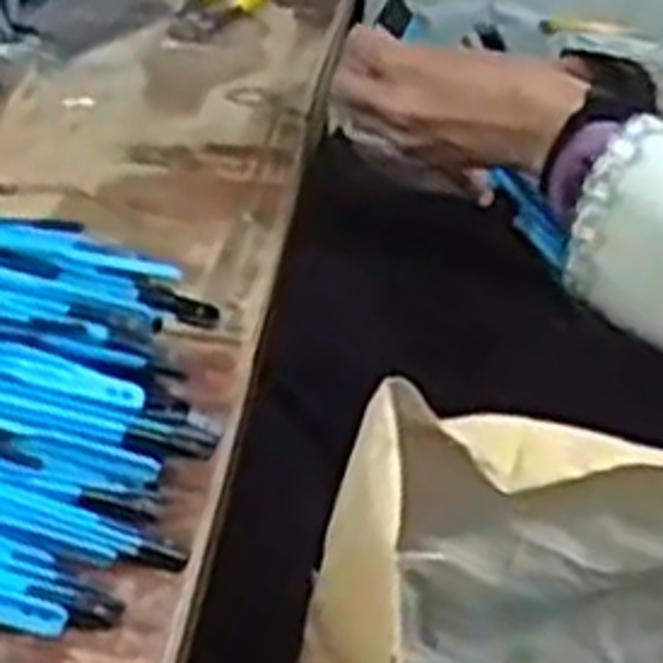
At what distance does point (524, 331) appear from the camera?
92.9cm

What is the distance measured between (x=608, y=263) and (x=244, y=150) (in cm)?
23.3

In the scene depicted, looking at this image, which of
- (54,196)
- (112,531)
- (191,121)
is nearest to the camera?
(112,531)

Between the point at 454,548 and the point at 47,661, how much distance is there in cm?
28.1

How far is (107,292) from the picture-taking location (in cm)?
60.5

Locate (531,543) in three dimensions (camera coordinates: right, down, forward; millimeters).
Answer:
(92, 98, 719)

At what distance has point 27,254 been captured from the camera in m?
0.603

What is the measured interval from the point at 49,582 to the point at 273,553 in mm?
472

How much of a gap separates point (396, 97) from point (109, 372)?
28.8 cm

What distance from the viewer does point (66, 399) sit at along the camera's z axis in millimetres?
558

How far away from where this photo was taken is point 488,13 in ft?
5.239

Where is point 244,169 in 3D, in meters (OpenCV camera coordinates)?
(-0.049, -0.092, 0.849)

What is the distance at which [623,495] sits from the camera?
0.679 metres

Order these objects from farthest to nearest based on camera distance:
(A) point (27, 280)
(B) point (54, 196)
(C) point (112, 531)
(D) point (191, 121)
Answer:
(D) point (191, 121) > (B) point (54, 196) > (A) point (27, 280) > (C) point (112, 531)

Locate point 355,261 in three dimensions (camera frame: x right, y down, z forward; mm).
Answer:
(15, -45, 957)

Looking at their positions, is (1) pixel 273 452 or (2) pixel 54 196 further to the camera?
(1) pixel 273 452

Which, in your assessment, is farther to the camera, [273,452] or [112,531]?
[273,452]

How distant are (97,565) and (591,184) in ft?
1.109

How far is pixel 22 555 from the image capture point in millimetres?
516

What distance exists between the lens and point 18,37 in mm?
1002

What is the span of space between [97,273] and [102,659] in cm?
17.3

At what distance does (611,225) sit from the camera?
0.744 metres
